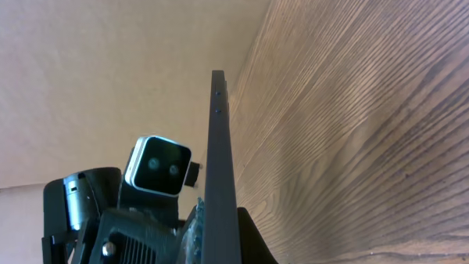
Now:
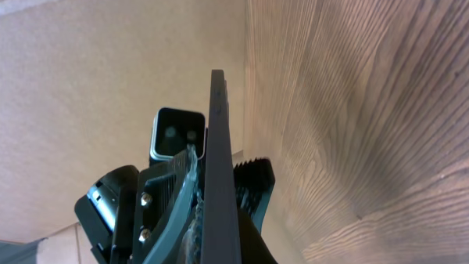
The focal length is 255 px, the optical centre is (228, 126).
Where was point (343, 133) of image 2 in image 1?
[301, 187]
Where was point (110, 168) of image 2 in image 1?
[61, 145]
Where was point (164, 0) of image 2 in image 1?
[183, 11]
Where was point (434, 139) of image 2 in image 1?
[374, 220]
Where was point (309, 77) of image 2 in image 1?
[288, 128]
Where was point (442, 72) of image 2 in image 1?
[397, 170]
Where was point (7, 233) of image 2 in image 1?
out of view
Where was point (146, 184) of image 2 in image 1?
moved
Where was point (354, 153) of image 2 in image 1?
[305, 208]
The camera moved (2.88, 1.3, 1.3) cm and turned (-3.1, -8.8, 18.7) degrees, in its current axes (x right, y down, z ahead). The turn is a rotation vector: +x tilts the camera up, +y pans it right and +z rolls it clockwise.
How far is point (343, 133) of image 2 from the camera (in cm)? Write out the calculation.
Same point in image 1: (301, 187)
Lens distortion: small
With the camera's turn undone = (301, 187) rotated by (3.1, 8.8, -18.7) degrees = (359, 142)
Parallax in x = 359 − 343 = 16 px
Pixels from centre = 359 − 228 = 131 px
Depth = (focal length × move right − pixels from centre × move ahead) / parallax = (255 × 2.88 − 131 × 1.3) / 16 = (734.4 − 170.3) / 16 = 564.1 / 16 = 35.3 cm
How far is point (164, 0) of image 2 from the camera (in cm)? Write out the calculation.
Same point in image 1: (183, 11)
Lens distortion: small
With the camera's turn undone = (183, 11) rotated by (3.1, 8.8, -18.7) degrees = (185, 12)
Parallax in x = 185 − 164 = 21 px
Pixels from centre = 185 − 228 = -43 px
Depth = (focal length × move right − pixels from centre × move ahead) / parallax = (255 × 2.88 − (-43) × 1.3) / 21 = (734.4 − (-55.9)) / 21 = 790.3 / 21 = 37.6 cm
